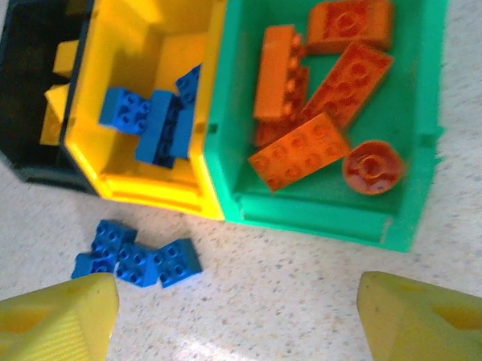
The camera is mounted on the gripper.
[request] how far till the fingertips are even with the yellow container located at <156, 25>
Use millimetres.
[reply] roughly 257 millimetres
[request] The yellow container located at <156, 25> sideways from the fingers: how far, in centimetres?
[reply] left 7.4 centimetres
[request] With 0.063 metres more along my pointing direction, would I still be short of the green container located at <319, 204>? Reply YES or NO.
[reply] YES
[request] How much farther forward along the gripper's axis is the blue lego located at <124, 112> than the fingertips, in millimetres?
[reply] roughly 177 millimetres
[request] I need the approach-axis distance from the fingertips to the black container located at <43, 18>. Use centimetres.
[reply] roughly 27.7 centimetres
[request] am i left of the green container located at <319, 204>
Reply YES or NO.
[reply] YES
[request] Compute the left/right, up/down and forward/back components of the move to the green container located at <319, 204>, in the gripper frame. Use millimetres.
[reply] right 52 millimetres / down 31 millimetres / forward 96 millimetres
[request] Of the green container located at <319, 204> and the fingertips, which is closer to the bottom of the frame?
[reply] the fingertips
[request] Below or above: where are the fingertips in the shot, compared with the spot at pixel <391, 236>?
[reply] below
